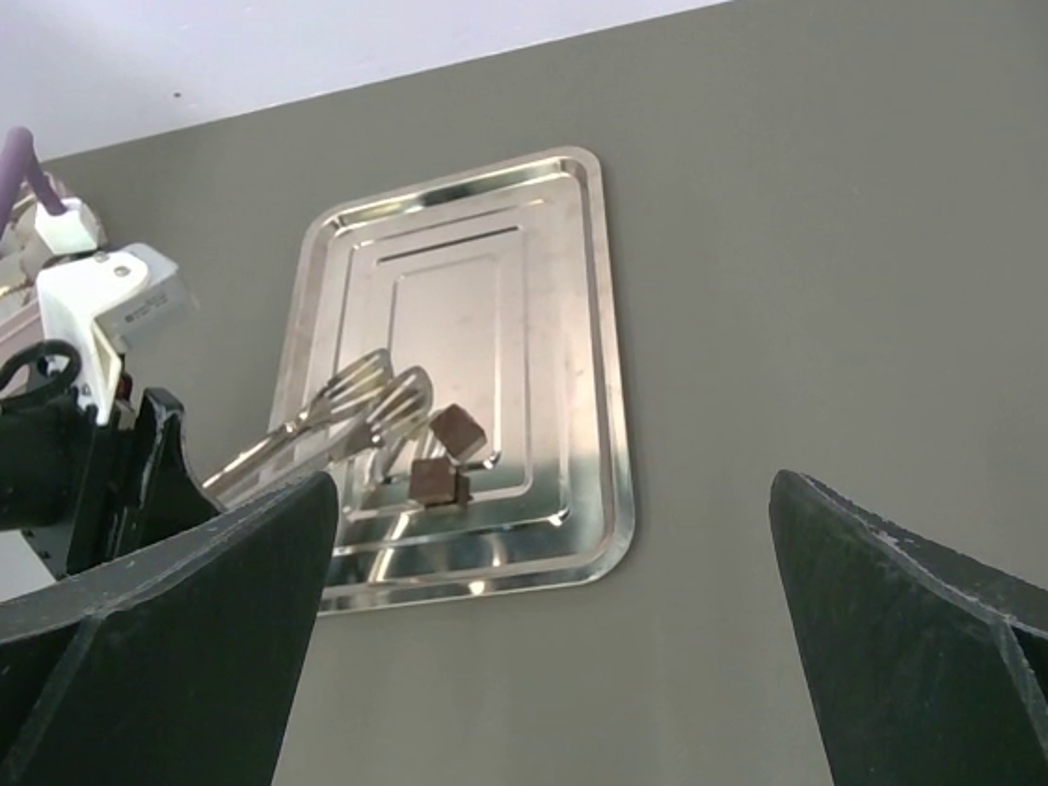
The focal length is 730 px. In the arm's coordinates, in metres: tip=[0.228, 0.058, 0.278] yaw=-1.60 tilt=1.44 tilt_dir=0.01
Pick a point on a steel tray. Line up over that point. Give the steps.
Steel tray: pixel (477, 272)
Going straight down, the gripper lands at: (704, 699)
Offset right in the picture: about -0.140 m
Offset up in the picture: about 0.306 m
Picture right, in the arm's axes = (cos(yaw), sin(yaw)) = (cos(-1.60), sin(-1.60)) = (-0.029, -1.000)
Picture up, in the arm's axes = (-sin(yaw), cos(yaw)) = (1.000, -0.029)
Move = offset right * picture right + offset up * picture up = -0.140 * (-0.029, -1.000) + 0.306 * (1.000, -0.029) = (0.310, 0.131) m
Goal = tip + move = (0.228, 0.058) + (0.310, 0.131) = (0.538, 0.189) m
Length of the move = sqrt(0.310^2 + 0.131^2) = 0.337 m
Lined up to begin with (within 0.02 m)? 0.337 >= 0.02, so no
